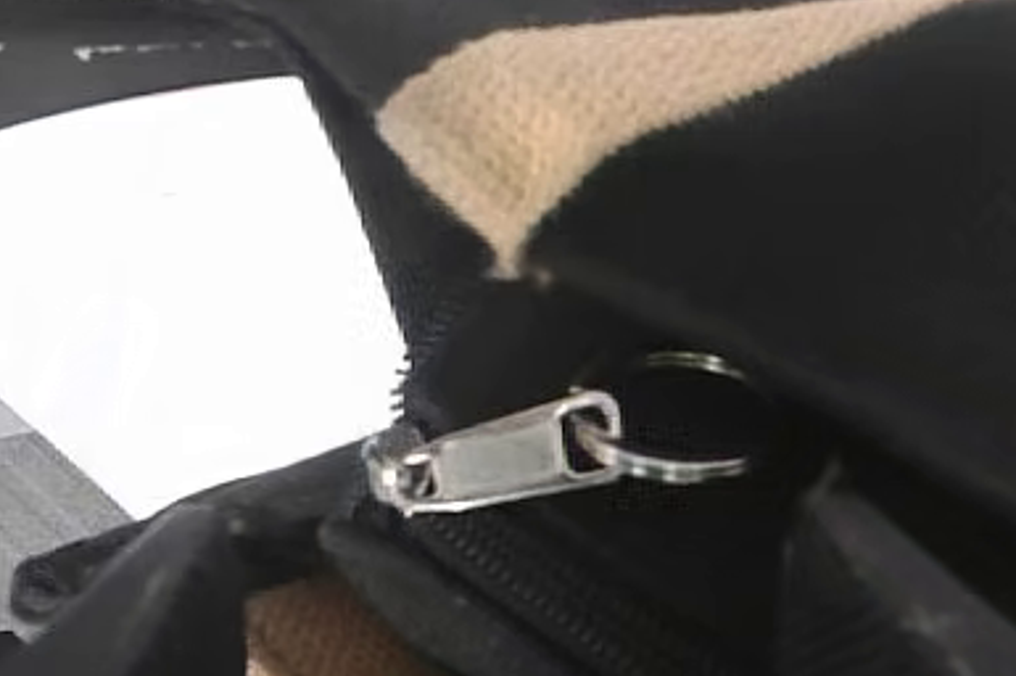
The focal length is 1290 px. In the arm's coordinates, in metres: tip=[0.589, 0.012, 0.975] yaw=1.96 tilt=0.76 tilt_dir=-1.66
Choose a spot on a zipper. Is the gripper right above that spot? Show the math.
Zipper: at (573, 595)
Spot straight below the gripper: (614, 566)
Offset right in the picture ≈ -0.005 m
Offset up in the picture ≈ -0.003 m
Picture right, in the arm's axes = (cos(yaw), sin(yaw)) = (cos(1.96), sin(1.96)) = (-0.379, 0.925)
Picture up, in the arm's axes = (-sin(yaw), cos(yaw)) = (-0.925, -0.379)
Move = offset right · picture right + offset up · picture up = -0.005 · (-0.379, 0.925) + (-0.003) · (-0.925, -0.379) = (0.005, -0.003) m
New position = tip + move = (0.589, 0.012) + (0.005, -0.003) = (0.594, 0.009) m
Distance to move = √(0.005² + (-0.003)²) = 0.006 m
Lined up (within 0.02 m)? 0.006 < 0.02, so yes
